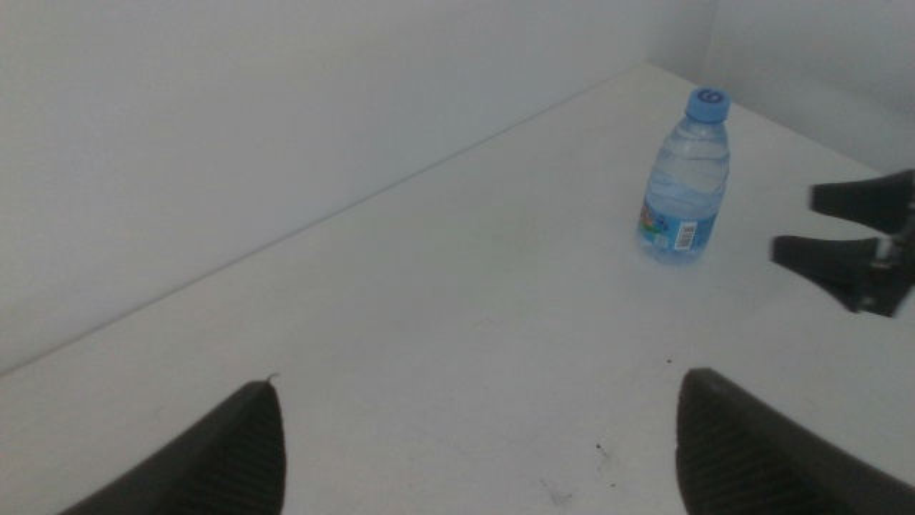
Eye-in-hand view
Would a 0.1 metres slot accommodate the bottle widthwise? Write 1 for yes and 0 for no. 1
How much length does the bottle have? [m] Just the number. 0.150
